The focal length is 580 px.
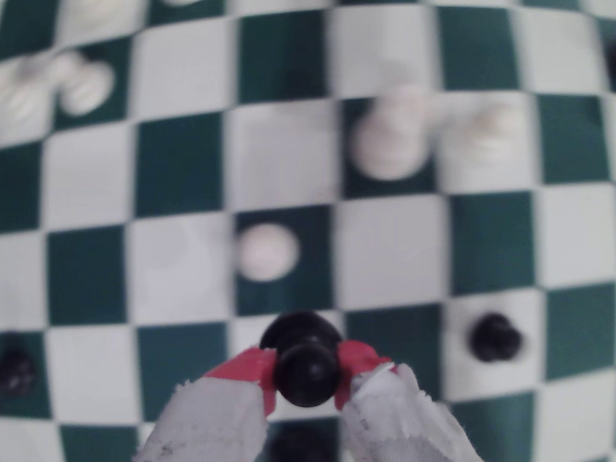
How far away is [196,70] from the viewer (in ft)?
0.672

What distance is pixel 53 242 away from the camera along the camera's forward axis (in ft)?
0.664

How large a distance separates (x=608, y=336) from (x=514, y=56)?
0.115 meters

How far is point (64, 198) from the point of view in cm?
20.3

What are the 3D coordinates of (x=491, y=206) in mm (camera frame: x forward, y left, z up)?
(197, -66, 9)

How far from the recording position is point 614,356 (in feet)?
0.627

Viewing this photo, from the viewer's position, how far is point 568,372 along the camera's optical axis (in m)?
0.192

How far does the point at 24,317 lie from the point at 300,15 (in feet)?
0.521

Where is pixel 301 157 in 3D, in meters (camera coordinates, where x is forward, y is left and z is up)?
(0.201, 0.002, 0.026)

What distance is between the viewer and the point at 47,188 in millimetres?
204

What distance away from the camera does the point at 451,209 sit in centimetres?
19.8

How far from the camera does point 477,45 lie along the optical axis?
7.93 inches

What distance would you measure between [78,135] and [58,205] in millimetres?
28

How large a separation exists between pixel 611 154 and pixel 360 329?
12.2 cm

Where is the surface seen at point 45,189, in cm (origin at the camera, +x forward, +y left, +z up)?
(20.4, 10.1, 1.7)

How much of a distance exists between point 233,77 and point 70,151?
0.226 ft

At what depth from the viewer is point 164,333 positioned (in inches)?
7.82

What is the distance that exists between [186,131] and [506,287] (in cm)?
12.8
